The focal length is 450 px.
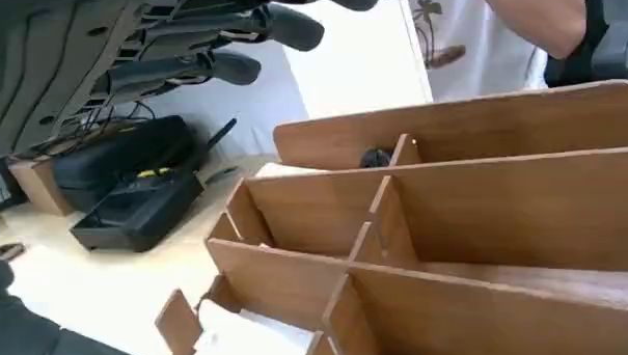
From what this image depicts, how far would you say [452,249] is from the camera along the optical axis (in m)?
0.208

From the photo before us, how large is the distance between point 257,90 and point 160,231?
27.9cm

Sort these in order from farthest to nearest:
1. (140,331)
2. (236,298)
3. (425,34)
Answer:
(425,34)
(140,331)
(236,298)

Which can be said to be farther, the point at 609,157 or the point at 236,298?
the point at 236,298

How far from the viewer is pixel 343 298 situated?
179mm

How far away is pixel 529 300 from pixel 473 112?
0.091 m

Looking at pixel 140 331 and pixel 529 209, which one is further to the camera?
pixel 140 331

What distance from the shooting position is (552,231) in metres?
0.177

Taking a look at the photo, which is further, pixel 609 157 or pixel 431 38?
pixel 431 38

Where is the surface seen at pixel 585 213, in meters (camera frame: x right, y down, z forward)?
(0.100, 0.013, 0.166)

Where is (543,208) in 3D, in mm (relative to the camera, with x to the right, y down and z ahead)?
(89, 12, 174)

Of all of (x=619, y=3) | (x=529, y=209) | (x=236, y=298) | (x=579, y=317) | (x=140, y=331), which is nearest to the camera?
(x=579, y=317)

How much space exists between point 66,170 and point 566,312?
81.7cm

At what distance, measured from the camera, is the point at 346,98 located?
443mm

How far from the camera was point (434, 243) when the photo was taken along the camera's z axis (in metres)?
0.212

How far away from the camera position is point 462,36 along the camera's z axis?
806 mm

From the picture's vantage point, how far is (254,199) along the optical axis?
0.272m

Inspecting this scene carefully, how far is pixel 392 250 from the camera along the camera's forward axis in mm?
206

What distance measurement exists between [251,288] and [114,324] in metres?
0.250

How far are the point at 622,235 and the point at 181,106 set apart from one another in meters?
0.778

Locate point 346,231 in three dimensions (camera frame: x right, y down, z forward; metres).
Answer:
(0.017, 0.030, 0.242)

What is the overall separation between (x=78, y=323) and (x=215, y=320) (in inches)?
11.61

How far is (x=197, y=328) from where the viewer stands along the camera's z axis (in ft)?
0.795
